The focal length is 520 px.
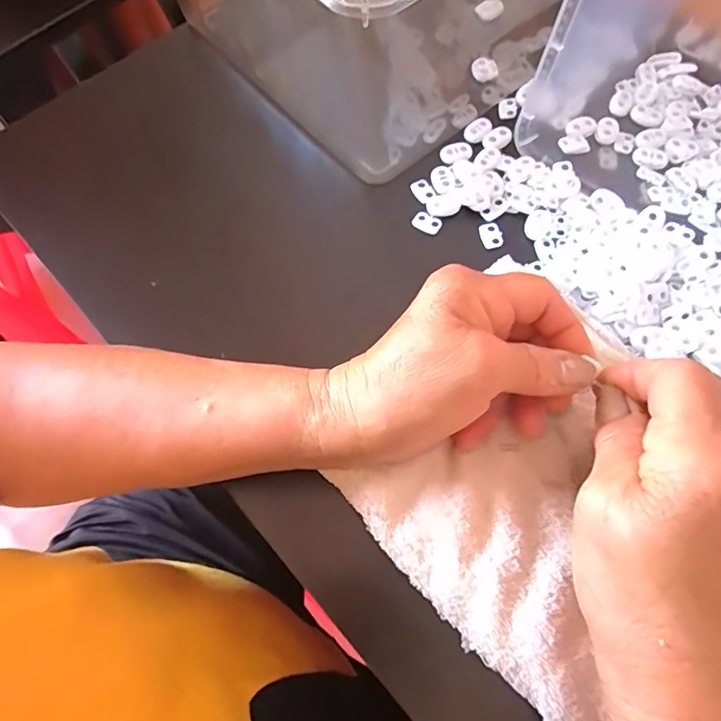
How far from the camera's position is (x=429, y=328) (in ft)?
0.72

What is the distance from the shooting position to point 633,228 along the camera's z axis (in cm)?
33.0

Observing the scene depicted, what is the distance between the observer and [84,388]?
251 mm

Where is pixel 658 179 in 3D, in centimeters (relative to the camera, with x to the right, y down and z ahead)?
(19.6, -11.9, 34.6)

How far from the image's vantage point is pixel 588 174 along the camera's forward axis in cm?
35.1

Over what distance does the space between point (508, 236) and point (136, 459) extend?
0.26m

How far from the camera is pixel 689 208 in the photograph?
0.33 meters

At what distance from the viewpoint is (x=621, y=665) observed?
0.595 ft

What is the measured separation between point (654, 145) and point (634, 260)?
0.10 metres

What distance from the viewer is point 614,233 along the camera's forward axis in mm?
332

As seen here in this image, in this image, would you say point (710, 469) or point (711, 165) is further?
point (711, 165)

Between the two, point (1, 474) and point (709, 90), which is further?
point (709, 90)

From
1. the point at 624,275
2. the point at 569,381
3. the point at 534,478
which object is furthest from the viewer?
the point at 624,275

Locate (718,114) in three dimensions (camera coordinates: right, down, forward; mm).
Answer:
(253, -174, 371)

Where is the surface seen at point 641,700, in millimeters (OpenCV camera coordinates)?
(95, 115, 177)

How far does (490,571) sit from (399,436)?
0.08m

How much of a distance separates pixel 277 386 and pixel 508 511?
128 mm

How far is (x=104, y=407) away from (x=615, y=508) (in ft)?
0.72

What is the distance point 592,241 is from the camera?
335 millimetres

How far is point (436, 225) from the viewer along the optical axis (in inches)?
13.82

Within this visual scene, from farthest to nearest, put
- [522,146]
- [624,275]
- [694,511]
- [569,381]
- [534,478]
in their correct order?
[522,146] > [624,275] > [534,478] > [569,381] > [694,511]

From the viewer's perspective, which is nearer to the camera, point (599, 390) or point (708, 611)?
point (708, 611)
